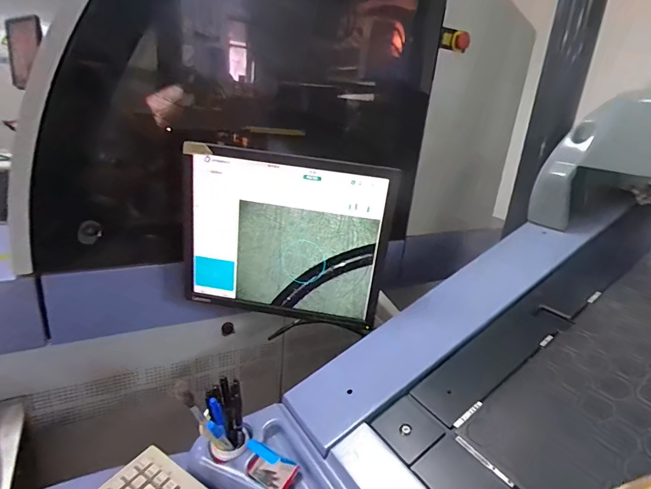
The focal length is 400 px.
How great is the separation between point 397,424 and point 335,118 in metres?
1.125

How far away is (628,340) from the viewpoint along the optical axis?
0.554 meters

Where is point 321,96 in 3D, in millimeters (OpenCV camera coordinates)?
(-13, -512, 1380)

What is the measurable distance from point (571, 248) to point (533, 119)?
49.2 centimetres

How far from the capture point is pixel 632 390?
49.4 cm

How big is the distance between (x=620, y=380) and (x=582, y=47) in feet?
2.823

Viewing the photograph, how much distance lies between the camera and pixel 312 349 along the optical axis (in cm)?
122.1

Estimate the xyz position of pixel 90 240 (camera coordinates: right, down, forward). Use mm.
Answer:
(-455, -8, 771)

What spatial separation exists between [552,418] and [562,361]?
9.1cm

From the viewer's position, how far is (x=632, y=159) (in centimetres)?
95.7

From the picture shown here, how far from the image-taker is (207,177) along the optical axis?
70.6 centimetres

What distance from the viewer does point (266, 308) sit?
78.2 centimetres

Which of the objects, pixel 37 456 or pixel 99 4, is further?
pixel 37 456

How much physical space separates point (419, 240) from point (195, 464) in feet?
2.656

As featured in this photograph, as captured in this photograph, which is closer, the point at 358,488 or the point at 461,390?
the point at 358,488

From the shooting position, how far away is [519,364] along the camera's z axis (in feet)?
1.884

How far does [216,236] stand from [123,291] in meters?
0.234

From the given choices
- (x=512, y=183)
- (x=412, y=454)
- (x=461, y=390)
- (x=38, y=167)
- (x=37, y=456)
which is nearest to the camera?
(x=412, y=454)

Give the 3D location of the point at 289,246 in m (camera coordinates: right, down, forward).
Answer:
(-0.065, 0.004, 0.731)

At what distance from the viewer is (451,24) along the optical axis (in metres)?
0.975

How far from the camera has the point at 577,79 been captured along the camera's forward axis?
1010 millimetres

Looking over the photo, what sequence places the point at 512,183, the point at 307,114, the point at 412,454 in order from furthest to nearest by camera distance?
1. the point at 307,114
2. the point at 512,183
3. the point at 412,454

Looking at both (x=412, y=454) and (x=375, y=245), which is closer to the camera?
(x=412, y=454)
